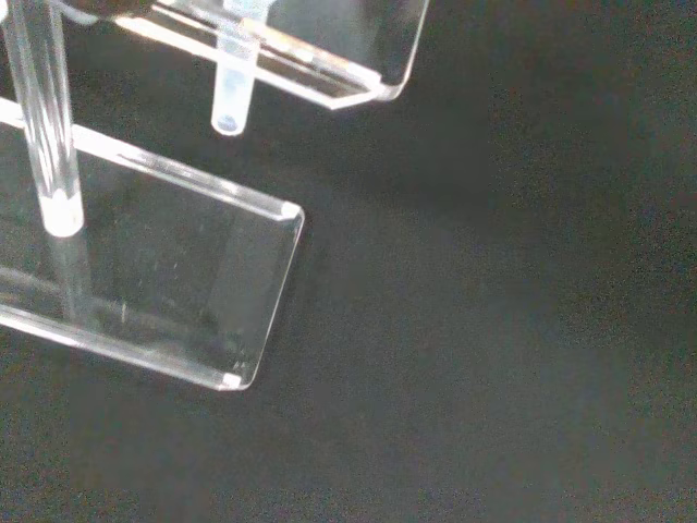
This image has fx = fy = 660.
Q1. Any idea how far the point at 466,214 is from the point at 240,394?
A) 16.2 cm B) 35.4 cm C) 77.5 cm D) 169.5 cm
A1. A

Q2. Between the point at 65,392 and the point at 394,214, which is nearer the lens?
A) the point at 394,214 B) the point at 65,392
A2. B

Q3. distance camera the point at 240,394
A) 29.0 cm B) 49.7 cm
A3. A

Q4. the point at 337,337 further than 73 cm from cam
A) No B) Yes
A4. A

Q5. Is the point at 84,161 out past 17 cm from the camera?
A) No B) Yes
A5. B

